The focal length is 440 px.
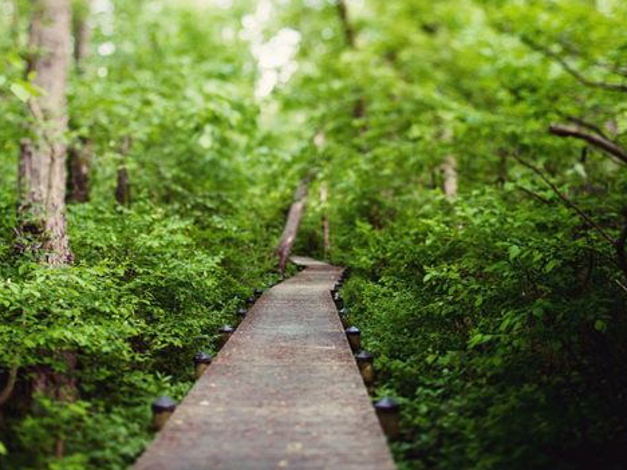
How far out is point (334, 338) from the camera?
22.2ft

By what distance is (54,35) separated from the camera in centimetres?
760

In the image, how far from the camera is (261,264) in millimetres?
14314

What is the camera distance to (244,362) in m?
5.66

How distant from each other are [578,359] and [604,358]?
25 centimetres

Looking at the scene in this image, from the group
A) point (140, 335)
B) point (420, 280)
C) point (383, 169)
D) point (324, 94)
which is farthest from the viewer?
point (324, 94)

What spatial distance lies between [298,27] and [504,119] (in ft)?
44.7

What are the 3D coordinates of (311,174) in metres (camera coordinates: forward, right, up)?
(16.24, -0.07, 2.23)

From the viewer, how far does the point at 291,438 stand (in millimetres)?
3741

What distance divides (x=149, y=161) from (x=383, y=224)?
303 inches

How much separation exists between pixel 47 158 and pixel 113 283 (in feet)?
8.22

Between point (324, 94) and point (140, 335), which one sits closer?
point (140, 335)

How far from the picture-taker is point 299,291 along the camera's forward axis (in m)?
11.7

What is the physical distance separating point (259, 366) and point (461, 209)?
4211 millimetres

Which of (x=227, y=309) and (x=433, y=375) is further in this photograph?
(x=227, y=309)

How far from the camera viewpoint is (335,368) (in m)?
5.40

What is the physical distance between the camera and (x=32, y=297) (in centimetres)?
485

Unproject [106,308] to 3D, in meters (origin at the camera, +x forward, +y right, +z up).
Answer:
(5.08, -2.40, -0.85)

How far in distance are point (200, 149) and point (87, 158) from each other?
3441 millimetres

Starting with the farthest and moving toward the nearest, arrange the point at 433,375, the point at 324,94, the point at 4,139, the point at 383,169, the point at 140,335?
the point at 324,94 → the point at 383,169 → the point at 4,139 → the point at 140,335 → the point at 433,375

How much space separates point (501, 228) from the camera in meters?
6.63

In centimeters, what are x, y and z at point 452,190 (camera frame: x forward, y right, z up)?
(1350, 426, 135)

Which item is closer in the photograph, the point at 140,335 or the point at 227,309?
the point at 140,335
